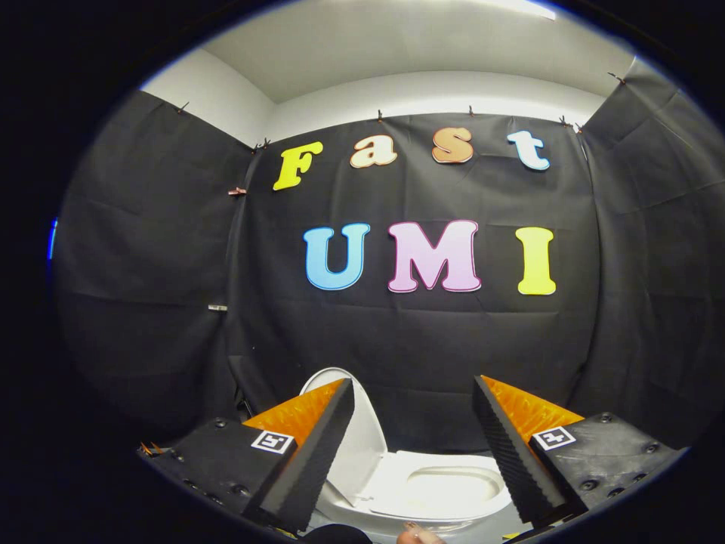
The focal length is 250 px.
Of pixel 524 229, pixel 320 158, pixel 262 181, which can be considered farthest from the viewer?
pixel 262 181

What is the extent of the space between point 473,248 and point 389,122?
3.450 ft

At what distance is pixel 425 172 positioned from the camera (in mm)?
1044

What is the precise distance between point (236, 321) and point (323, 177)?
3.296ft

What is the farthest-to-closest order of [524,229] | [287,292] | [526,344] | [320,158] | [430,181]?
[320,158] → [287,292] → [430,181] → [524,229] → [526,344]

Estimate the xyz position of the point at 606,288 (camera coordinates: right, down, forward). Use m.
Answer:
(0.913, 0.060, 0.600)

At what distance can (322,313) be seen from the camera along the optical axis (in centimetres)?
104.6

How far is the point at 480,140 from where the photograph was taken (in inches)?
39.38

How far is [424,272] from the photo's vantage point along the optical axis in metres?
0.909

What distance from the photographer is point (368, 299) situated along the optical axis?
97.4 centimetres

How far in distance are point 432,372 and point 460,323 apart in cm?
24.0

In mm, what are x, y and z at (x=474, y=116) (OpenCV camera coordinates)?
(579, -1060, 1062)

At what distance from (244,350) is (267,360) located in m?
0.171

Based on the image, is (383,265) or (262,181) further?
(262,181)

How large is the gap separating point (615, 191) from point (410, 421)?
145.1cm

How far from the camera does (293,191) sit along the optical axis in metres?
1.289

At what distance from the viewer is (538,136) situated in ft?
2.914

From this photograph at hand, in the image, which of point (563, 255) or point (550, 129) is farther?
point (550, 129)

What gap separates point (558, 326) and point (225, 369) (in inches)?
65.49

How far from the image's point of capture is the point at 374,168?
115.4 centimetres

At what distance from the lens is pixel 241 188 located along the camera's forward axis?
57.34 inches

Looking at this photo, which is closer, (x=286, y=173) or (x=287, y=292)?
(x=287, y=292)

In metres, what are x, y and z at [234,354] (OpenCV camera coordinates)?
(-0.752, 0.508, 1.200)
